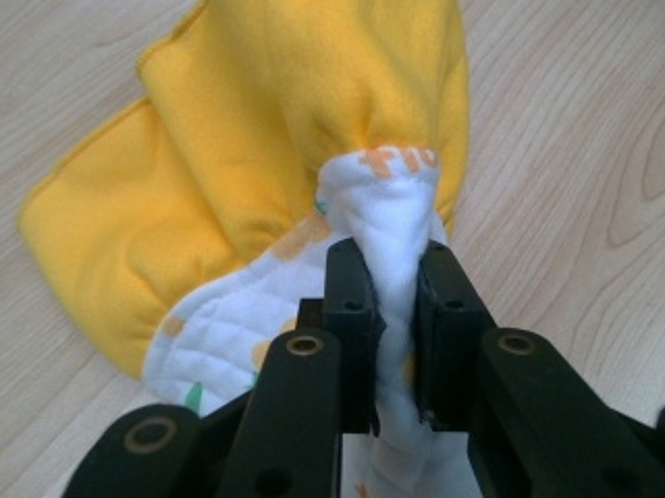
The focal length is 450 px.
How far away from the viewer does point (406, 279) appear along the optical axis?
92 millimetres

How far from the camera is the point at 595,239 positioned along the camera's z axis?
18.2 centimetres

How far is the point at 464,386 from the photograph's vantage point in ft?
0.262

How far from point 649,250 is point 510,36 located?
11.3 centimetres

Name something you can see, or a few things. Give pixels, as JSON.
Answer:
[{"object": "yellow cloth", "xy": [262, 125]}]

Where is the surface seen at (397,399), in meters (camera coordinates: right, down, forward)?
(0.013, 0.030, 0.088)

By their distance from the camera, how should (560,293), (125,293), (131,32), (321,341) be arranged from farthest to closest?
(131,32) > (560,293) > (125,293) > (321,341)

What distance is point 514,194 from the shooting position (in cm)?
18.6

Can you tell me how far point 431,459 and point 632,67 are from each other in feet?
0.684

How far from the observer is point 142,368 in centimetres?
15.1

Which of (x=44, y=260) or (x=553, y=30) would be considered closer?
(x=44, y=260)

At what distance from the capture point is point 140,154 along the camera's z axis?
0.586 ft

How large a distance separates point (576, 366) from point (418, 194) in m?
0.119

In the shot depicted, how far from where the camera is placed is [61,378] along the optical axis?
161 millimetres

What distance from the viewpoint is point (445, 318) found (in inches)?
3.01

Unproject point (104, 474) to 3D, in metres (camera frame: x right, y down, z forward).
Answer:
(-0.025, 0.025, 0.050)

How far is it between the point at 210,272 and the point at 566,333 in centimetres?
13.6

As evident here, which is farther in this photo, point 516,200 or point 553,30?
point 553,30
